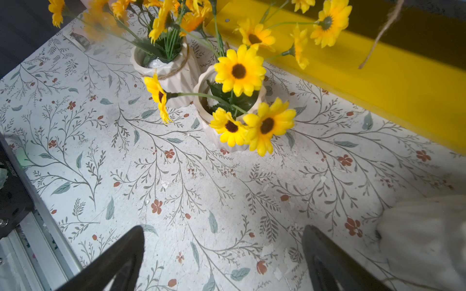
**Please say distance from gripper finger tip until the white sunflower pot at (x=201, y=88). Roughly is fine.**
16 cm

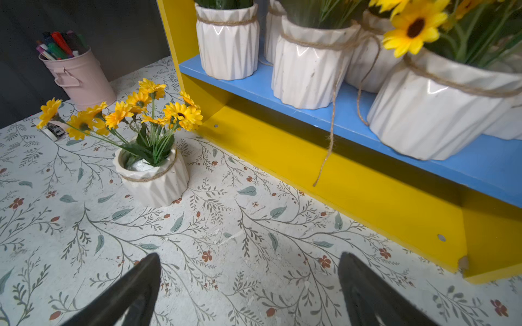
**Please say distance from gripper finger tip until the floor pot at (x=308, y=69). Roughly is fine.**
19 cm

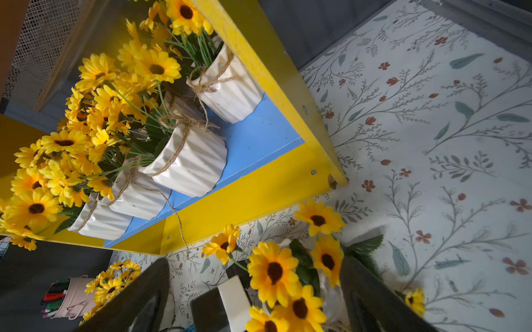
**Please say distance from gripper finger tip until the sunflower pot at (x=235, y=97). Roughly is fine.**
21 cm

